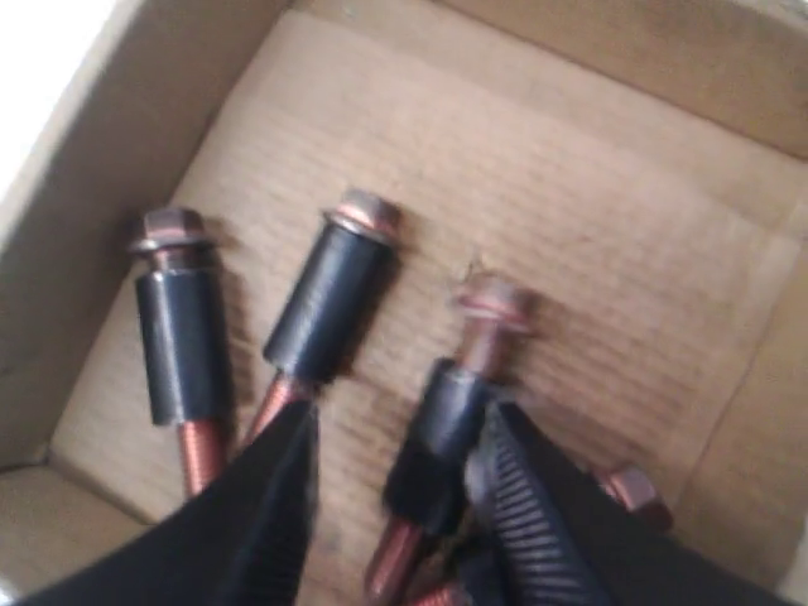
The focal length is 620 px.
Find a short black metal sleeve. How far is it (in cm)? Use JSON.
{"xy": [181, 303], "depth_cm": 13.8}
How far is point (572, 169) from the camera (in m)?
0.147
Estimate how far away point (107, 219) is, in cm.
13.9
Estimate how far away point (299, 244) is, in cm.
15.2
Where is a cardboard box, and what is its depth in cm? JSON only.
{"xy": [633, 202], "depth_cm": 14.5}
